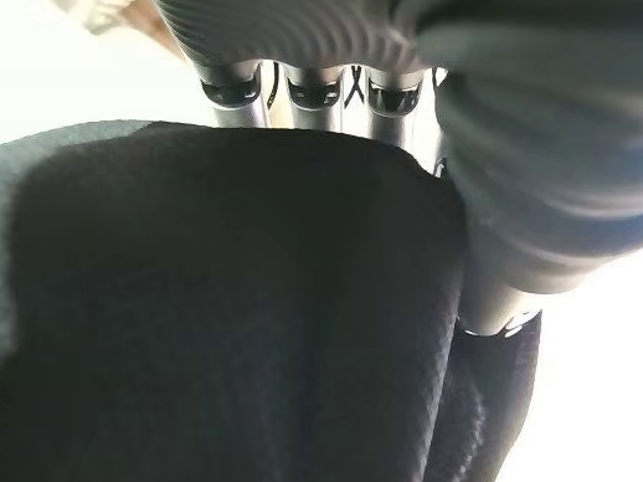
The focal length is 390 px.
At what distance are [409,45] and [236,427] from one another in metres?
0.062

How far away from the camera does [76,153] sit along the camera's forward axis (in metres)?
0.069

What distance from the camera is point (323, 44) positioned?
0.070 meters

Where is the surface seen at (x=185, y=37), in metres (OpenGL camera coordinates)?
(-0.025, 0.038, -0.078)

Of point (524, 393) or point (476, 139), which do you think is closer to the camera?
point (476, 139)

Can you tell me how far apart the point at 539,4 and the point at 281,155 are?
0.157 feet

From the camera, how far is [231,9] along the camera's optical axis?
0.217ft

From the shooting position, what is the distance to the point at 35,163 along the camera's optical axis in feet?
0.216

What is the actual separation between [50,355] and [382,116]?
0.106 m

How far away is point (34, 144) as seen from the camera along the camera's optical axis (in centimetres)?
7.2

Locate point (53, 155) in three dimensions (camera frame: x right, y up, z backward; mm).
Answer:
(-43, 14, -68)

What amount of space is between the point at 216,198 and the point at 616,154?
0.180 ft

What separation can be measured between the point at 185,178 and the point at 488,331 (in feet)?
0.230

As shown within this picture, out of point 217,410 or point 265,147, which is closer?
point 217,410

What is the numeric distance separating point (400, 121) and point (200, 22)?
7.0cm

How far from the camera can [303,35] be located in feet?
0.223

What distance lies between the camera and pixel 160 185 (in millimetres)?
65

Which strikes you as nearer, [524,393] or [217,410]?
[217,410]

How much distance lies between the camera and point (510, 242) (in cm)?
6.2

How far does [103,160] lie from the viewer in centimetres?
6.8

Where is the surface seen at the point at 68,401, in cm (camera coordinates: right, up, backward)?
(-3.1, -2.0, -4.9)
